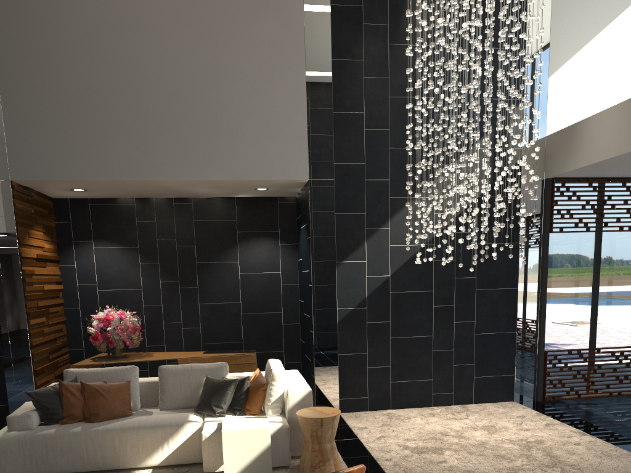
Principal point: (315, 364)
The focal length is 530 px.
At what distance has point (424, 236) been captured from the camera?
16.5 ft

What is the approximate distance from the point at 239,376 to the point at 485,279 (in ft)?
10.9

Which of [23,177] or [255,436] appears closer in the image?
[255,436]

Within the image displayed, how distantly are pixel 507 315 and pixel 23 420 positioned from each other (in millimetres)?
5540

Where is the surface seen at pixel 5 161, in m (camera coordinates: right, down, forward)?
(-3.27, -2.15, 5.62)

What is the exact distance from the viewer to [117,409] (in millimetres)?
5001

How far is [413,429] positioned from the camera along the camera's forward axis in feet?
19.1

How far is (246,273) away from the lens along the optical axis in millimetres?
7442

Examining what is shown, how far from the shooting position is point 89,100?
18.5ft

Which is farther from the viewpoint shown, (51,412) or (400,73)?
(400,73)

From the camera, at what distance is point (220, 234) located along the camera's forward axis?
731 centimetres

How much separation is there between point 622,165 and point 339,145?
313 centimetres

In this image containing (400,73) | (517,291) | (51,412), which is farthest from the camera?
(517,291)

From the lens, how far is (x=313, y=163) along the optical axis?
6096 mm

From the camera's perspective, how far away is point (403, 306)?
6528mm

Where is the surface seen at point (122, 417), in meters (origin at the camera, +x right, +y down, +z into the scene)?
(-1.83, 0.51, 5.05)

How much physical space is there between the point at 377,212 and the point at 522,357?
105 inches

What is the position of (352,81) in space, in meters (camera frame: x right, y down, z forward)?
(0.42, -3.20, 6.02)

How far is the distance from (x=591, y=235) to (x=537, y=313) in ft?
3.91

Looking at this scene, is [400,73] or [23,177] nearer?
[23,177]

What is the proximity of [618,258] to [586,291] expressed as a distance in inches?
23.0

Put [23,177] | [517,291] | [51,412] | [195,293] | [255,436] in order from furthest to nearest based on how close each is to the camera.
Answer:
[195,293]
[517,291]
[23,177]
[51,412]
[255,436]

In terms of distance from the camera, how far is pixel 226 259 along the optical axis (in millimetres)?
7371
